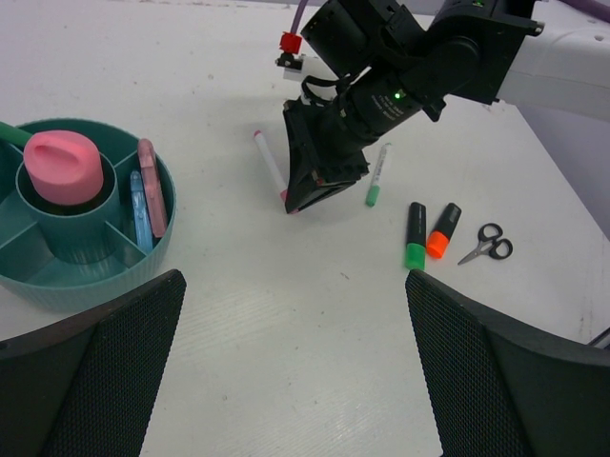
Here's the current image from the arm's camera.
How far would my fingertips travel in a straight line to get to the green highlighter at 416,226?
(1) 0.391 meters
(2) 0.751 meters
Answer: 1
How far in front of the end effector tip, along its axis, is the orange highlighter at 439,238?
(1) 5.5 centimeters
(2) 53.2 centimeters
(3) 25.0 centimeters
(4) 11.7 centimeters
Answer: 3
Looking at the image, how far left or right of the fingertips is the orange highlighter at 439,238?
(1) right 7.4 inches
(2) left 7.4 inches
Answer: 1
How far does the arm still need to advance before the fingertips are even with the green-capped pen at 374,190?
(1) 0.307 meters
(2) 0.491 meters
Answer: 1
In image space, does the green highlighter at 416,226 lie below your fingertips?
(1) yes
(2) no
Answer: 2
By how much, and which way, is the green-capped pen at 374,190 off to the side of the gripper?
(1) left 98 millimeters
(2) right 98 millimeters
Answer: 2
